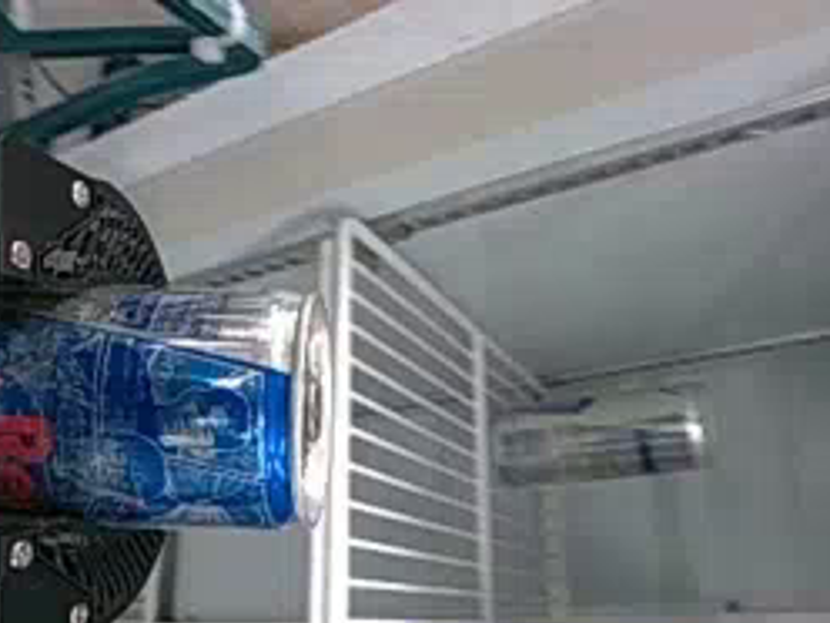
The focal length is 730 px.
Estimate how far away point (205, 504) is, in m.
0.148
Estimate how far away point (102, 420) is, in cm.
14.5
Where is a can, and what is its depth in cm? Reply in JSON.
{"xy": [112, 406], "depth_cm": 14.5}
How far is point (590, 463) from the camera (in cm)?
44.5
